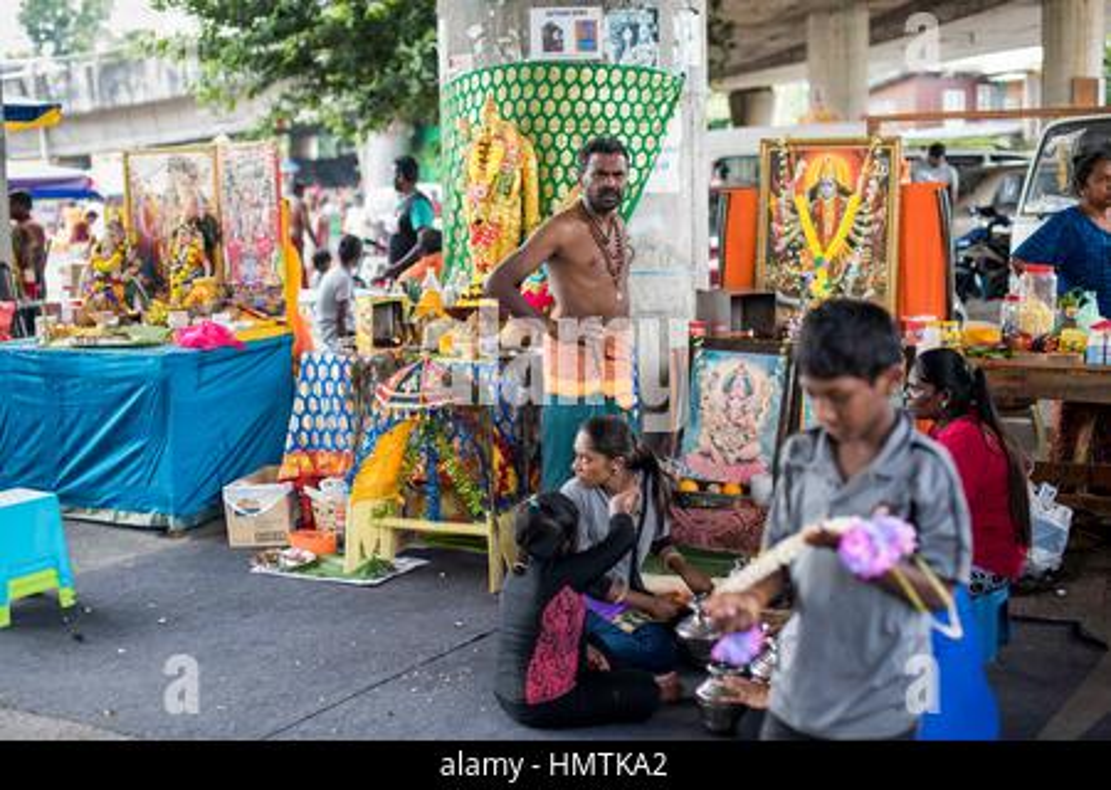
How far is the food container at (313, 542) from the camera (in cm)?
674.6
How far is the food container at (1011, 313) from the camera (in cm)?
650.4
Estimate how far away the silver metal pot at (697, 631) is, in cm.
496.9
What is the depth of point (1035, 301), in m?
6.41
